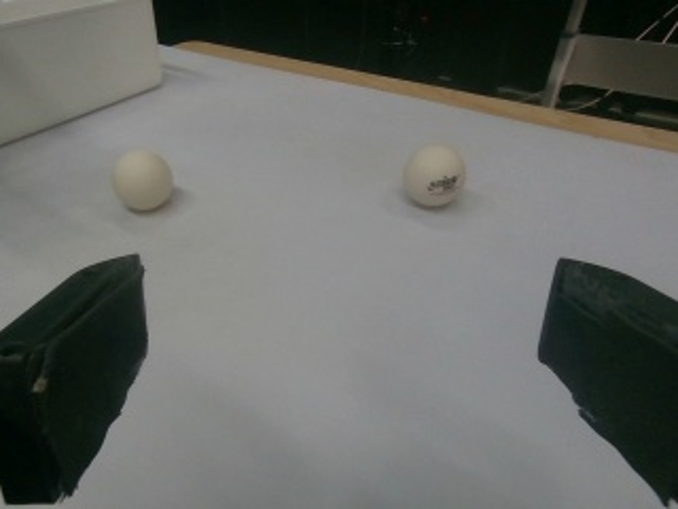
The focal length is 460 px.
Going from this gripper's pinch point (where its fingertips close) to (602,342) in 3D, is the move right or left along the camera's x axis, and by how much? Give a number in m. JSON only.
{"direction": "right", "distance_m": 0.043}

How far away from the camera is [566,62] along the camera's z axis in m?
1.562

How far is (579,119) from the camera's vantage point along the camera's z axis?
0.487m

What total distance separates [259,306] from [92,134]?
28.2 centimetres

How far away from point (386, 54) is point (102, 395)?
212.4cm

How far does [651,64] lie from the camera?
1480 millimetres

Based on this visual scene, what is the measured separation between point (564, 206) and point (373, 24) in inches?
71.89

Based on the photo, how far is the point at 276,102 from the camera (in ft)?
1.523

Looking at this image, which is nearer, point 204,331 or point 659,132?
point 204,331

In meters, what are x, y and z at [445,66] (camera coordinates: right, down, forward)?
(0.441, -0.784, 1.966)

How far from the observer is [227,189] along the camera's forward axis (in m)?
0.335

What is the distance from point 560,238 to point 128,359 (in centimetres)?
28.2

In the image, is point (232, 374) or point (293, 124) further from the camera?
point (293, 124)

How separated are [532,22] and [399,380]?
185.7 centimetres

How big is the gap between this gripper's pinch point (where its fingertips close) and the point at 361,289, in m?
0.146

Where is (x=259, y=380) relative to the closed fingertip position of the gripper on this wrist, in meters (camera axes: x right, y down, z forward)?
(-0.035, 0.052, 0.097)

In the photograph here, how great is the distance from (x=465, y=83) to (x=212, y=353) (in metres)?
1.978

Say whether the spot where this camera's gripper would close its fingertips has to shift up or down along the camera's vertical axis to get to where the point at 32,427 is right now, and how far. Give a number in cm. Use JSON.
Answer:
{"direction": "down", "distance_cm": 1.6}

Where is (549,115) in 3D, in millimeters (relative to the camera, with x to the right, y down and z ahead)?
(216, -143, 496)

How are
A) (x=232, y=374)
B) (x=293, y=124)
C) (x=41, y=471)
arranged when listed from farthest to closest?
(x=293, y=124) → (x=232, y=374) → (x=41, y=471)

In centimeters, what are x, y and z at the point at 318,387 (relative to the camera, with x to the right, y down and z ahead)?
(-1.0, 6.0, 20.9)

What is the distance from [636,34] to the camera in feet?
5.256

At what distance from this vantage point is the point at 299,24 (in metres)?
1.812

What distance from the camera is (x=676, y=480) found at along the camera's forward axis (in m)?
0.065

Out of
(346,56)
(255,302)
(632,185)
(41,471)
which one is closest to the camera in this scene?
(41,471)

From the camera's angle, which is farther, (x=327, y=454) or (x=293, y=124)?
(x=293, y=124)

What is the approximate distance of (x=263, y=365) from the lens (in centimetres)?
21.6
